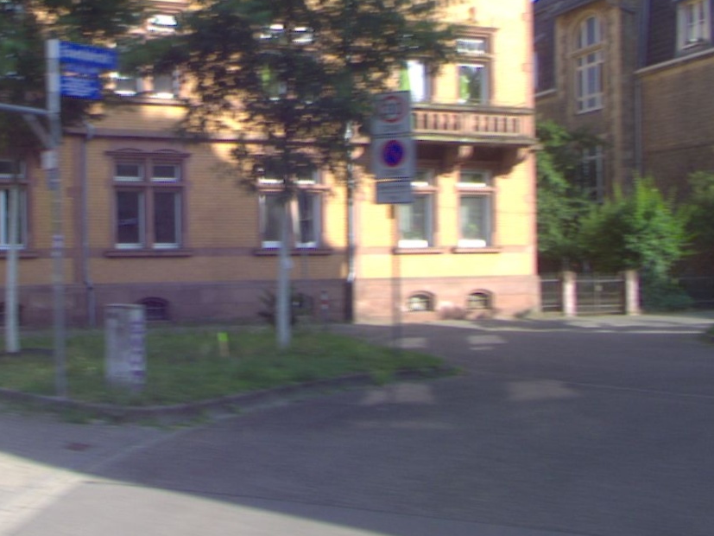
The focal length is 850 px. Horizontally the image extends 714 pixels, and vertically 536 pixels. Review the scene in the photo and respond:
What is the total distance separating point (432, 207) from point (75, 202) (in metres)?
10.3

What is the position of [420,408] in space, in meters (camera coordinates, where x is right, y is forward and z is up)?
(0.65, 9.51, -1.45)

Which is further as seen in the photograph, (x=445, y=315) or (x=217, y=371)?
(x=445, y=315)

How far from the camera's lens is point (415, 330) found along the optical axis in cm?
2234

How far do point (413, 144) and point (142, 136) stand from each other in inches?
404

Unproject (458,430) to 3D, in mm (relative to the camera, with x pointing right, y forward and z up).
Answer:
(926, 8431, -1479)

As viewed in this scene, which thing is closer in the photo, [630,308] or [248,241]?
[248,241]

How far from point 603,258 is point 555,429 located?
21.3 m

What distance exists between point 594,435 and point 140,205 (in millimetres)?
19596

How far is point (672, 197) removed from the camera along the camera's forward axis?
112ft

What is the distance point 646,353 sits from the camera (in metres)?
17.0

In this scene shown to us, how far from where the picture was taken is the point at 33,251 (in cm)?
1908

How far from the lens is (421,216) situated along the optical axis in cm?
2547

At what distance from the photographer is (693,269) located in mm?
33266

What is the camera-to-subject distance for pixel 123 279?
20.5 meters

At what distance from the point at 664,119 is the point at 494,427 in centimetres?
2832

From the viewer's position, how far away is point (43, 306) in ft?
63.0

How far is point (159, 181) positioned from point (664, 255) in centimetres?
1623

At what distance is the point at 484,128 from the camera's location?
83.8 feet

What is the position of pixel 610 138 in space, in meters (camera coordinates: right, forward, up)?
(9.49, 35.50, 4.77)

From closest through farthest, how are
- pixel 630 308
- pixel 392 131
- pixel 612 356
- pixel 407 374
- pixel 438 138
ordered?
pixel 407 374, pixel 392 131, pixel 612 356, pixel 438 138, pixel 630 308

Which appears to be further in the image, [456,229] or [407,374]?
[456,229]

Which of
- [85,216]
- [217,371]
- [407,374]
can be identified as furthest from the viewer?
[85,216]
